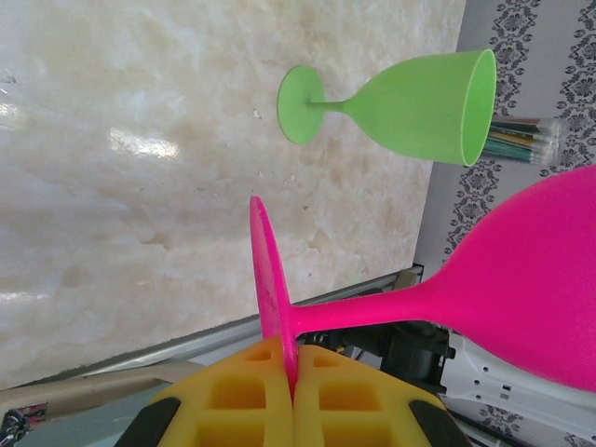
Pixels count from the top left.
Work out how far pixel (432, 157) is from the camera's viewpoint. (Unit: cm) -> 28.0 cm
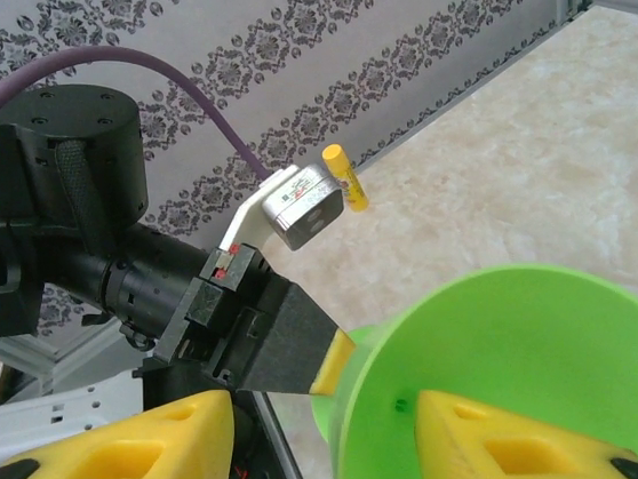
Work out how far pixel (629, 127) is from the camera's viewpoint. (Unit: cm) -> 52.2 cm
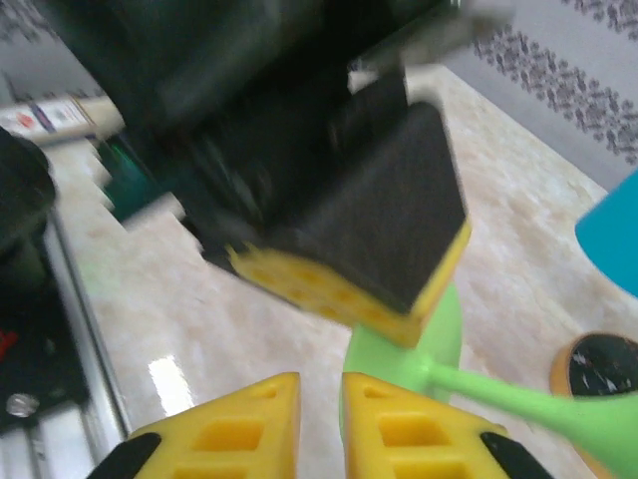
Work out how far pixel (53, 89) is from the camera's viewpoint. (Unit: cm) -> 49.4 cm
